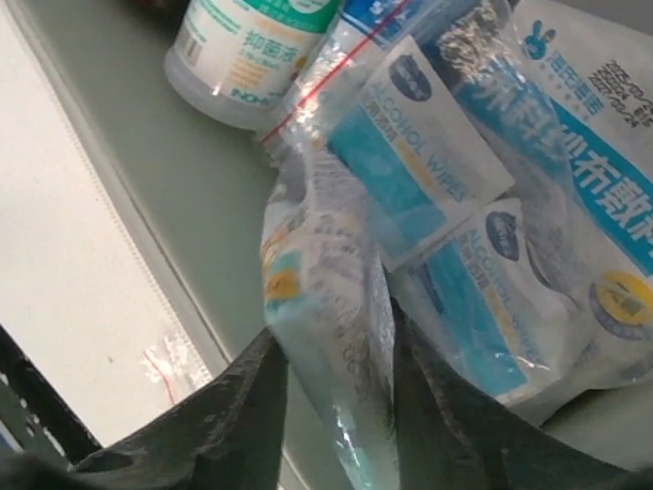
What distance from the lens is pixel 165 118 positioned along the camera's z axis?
0.697 ft

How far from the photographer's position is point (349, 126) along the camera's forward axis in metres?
0.185

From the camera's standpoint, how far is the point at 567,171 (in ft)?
0.532

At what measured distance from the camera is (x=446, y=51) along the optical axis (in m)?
0.168

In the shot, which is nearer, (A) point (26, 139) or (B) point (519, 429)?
(B) point (519, 429)

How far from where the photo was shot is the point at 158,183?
19.5cm

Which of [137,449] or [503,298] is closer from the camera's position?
[137,449]

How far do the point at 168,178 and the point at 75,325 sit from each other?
9.28 inches

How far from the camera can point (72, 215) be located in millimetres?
371

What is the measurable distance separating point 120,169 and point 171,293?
0.042 m

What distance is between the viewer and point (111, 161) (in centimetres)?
19.4

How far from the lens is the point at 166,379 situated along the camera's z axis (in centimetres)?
34.2

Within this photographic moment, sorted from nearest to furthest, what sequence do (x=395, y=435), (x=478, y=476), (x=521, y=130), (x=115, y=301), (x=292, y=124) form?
(x=478, y=476)
(x=395, y=435)
(x=521, y=130)
(x=292, y=124)
(x=115, y=301)

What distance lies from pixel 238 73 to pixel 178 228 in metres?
0.053

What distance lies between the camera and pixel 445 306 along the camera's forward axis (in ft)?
0.584

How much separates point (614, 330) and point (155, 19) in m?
0.192

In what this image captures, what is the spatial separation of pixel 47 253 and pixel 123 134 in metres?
0.232

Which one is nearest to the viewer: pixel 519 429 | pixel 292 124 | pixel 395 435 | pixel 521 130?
pixel 519 429

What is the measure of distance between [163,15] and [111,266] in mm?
164

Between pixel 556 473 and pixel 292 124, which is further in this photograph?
pixel 292 124

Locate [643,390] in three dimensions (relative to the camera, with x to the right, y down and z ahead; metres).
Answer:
(0.077, 0.035, 0.149)

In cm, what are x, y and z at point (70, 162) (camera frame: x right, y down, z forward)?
(-14.5, -4.7, 36.1)

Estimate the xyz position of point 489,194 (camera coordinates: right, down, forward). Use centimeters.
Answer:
(4.4, -1.3, 16.8)
